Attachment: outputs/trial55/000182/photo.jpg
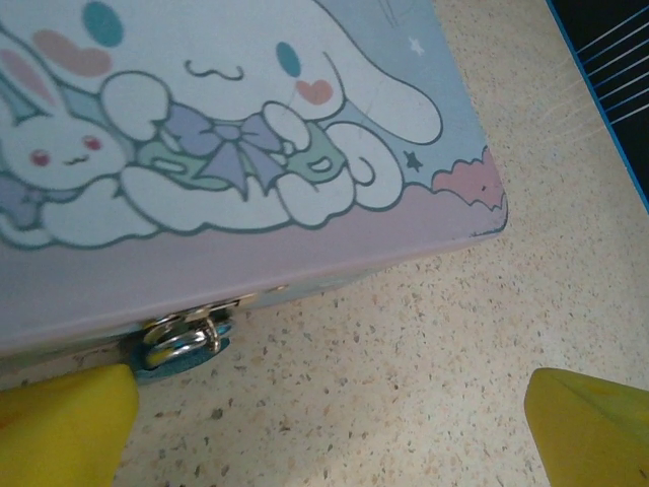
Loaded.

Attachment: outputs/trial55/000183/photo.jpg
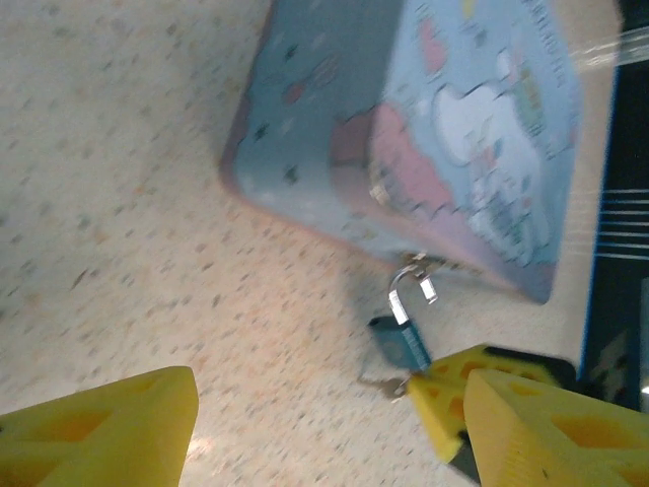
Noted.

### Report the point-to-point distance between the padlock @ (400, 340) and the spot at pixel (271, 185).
~9.3cm

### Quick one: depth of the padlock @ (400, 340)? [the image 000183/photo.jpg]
Roughly 17.7cm.

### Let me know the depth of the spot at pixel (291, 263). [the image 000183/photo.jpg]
It's roughly 17.9cm from the lens.

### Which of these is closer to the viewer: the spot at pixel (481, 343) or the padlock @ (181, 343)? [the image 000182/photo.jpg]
The nearer one is the padlock @ (181, 343).

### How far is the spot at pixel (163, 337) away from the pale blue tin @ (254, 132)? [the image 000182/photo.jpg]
The distance is about 6.2cm.

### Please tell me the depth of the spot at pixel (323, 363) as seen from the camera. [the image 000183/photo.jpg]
I'd estimate 19.8cm.

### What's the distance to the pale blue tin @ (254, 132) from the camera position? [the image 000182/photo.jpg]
The depth is 7.0cm.

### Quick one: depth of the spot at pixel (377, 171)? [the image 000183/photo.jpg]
I'd say 10.1cm.

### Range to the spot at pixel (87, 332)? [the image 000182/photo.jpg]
Maybe 4.8cm.

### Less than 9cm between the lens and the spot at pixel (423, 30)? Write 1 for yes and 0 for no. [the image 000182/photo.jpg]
0

